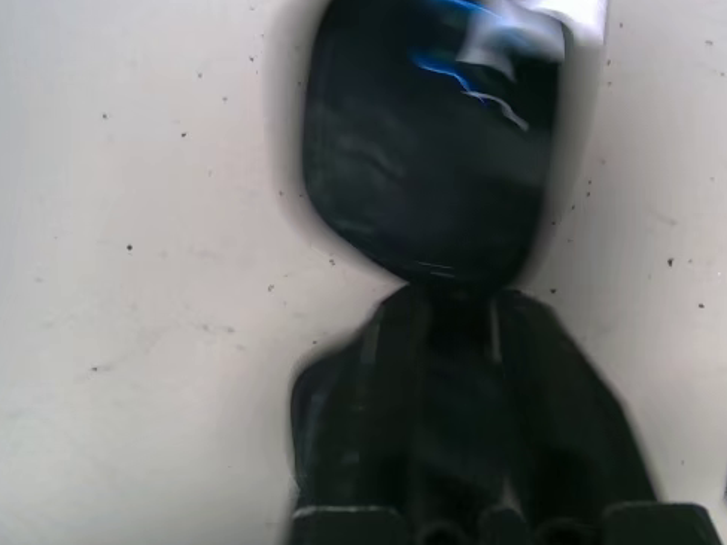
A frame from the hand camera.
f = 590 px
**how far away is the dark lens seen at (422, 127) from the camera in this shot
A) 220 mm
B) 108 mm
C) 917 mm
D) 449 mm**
B

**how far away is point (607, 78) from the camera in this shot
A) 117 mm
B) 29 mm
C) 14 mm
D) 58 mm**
A

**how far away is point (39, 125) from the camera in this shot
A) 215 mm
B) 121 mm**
B

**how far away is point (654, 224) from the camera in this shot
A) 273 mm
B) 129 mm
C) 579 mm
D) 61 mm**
B

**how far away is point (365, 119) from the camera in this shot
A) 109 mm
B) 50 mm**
A

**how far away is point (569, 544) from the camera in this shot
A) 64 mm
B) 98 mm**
A

